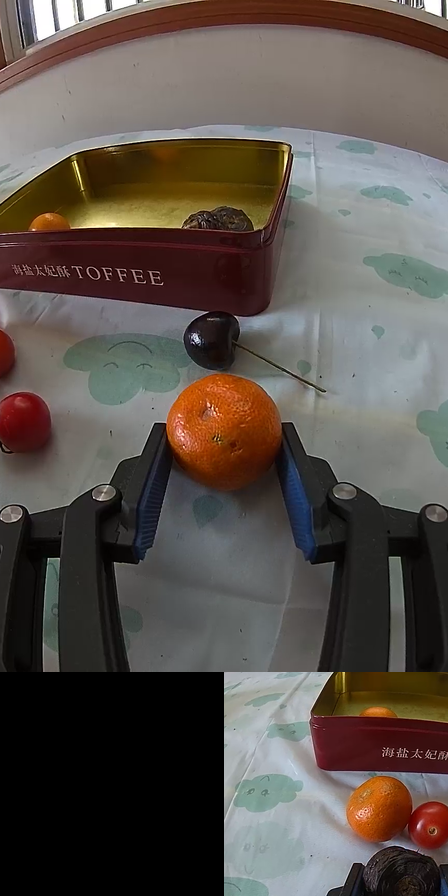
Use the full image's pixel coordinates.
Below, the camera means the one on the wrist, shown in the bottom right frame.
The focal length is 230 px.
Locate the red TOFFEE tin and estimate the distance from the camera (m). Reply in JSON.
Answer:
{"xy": [432, 754], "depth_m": 0.168}

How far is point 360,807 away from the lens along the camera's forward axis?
0.128 metres

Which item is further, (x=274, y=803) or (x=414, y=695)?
(x=414, y=695)

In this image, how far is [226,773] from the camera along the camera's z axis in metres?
0.218

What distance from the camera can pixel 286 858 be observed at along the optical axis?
0.471 feet

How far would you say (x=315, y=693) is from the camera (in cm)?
33.4

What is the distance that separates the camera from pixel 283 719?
0.917 ft

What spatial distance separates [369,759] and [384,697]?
16.1cm

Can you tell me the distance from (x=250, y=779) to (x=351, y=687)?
0.196 metres

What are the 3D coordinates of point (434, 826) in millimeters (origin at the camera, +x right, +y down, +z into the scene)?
(56, 24, 119)

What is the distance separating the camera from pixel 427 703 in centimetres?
28.2

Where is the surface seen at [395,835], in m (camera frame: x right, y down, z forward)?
(0.036, 0.031, 0.130)

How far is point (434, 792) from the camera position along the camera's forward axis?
0.167 meters

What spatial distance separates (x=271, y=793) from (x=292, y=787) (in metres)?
0.019

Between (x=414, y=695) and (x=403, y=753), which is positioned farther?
(x=414, y=695)

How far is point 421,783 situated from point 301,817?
101mm

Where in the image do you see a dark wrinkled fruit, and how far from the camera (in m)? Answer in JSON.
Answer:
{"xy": [401, 883], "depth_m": 0.092}

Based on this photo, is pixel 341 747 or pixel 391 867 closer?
pixel 391 867

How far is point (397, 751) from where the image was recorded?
0.172m
